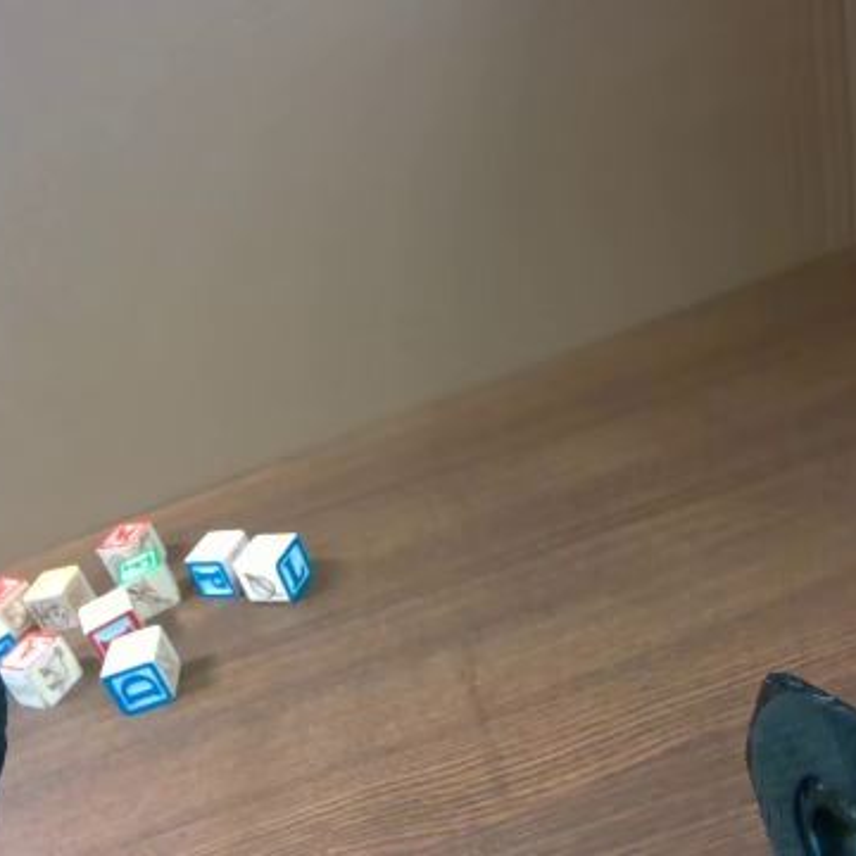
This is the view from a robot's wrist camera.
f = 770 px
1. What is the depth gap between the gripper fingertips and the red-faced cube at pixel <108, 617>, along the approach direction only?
29.0 centimetres.
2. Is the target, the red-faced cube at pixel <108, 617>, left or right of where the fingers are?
Left.
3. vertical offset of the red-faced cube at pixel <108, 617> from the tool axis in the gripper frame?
Down: 21.7 centimetres.
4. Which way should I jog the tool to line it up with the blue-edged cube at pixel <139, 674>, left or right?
Left.
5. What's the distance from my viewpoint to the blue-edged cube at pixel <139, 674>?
40.2 centimetres.
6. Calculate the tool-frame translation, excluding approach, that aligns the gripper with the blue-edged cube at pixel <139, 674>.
Left: 12.6 centimetres, then down: 21.3 centimetres.
